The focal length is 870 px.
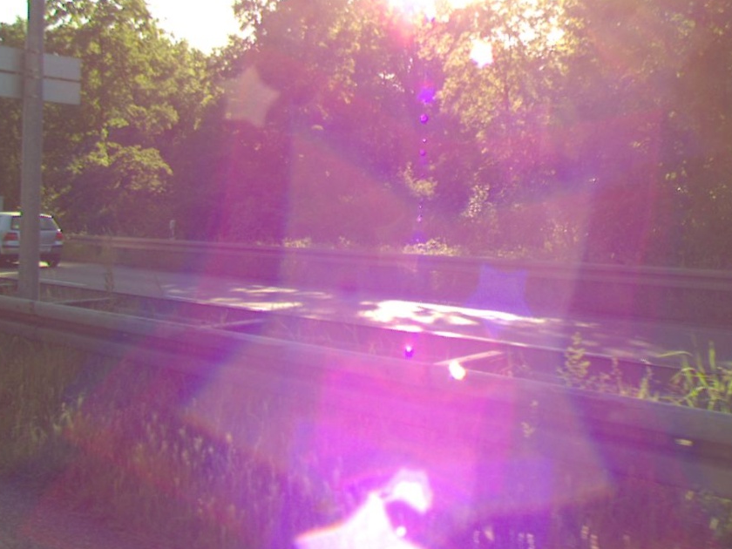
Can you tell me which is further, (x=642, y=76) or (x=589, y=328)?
(x=642, y=76)

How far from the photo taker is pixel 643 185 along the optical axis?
17.5 m

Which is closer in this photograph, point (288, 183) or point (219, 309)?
point (219, 309)

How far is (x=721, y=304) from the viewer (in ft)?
42.7

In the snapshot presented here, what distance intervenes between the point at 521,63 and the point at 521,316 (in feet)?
63.5

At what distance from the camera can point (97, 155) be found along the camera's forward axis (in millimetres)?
43001

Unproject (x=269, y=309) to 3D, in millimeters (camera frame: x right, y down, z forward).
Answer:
(-1516, 524, 14147)

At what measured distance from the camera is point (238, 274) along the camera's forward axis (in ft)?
69.3

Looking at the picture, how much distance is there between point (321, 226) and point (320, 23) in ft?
30.6

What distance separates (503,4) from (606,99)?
12687 millimetres

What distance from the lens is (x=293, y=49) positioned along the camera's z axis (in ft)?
107

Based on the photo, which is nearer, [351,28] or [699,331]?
[699,331]

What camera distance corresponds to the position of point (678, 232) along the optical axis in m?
17.3

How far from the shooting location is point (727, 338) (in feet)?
37.8

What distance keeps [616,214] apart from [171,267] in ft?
38.5

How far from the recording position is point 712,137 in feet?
55.3

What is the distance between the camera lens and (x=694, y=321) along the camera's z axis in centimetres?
1290

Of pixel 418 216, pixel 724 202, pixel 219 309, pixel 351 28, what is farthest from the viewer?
pixel 351 28

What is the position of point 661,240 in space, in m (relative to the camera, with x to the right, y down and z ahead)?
(6.06, -0.68, 17.51)

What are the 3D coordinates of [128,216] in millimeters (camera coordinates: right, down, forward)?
(-8810, -2144, 32952)

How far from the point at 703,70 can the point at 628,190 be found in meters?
2.85

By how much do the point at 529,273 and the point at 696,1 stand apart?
6232 mm

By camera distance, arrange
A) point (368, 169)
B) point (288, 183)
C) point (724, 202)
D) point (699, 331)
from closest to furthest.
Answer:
point (699, 331) → point (724, 202) → point (288, 183) → point (368, 169)
